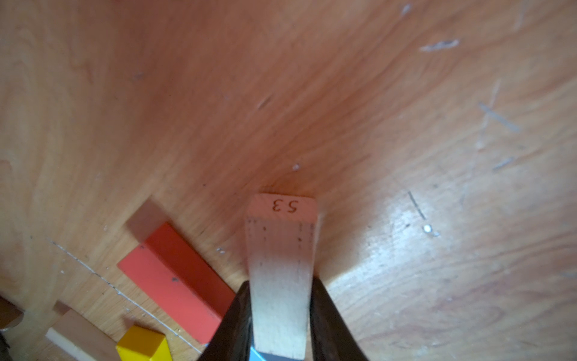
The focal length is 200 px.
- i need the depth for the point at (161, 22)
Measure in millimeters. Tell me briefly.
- The point at (161, 22) sits 66mm from the camera.
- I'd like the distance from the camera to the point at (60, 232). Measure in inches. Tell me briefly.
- The point at (60, 232) sits 5in from the camera.
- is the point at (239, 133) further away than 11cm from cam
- No.
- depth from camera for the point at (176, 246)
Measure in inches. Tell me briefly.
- Relative to the camera, the point at (176, 246) sits at a depth of 4in.
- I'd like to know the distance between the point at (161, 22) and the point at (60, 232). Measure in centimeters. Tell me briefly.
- Measured in 3D, the distance from the point at (161, 22) to the point at (60, 232) is 15cm.
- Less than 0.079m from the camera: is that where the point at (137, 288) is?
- No.
